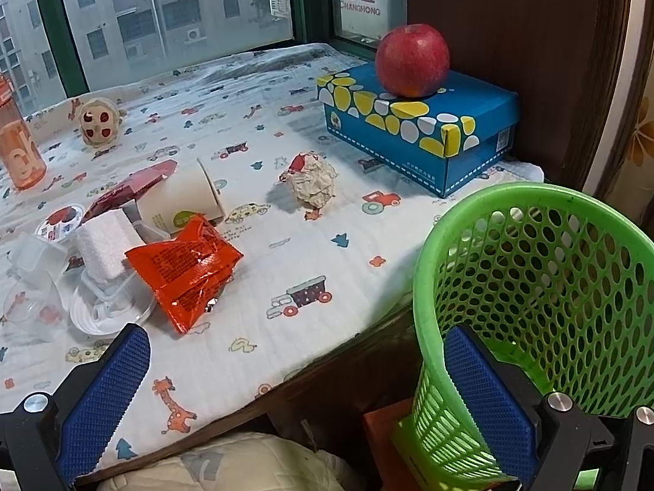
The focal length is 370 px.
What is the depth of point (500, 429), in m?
0.068
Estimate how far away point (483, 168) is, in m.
0.396
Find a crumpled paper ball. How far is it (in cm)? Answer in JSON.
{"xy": [312, 180], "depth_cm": 37.5}
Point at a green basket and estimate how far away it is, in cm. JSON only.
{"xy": [555, 296], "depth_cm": 33.3}
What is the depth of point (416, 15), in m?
0.460
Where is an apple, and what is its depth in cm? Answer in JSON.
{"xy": [413, 59], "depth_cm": 33.9}
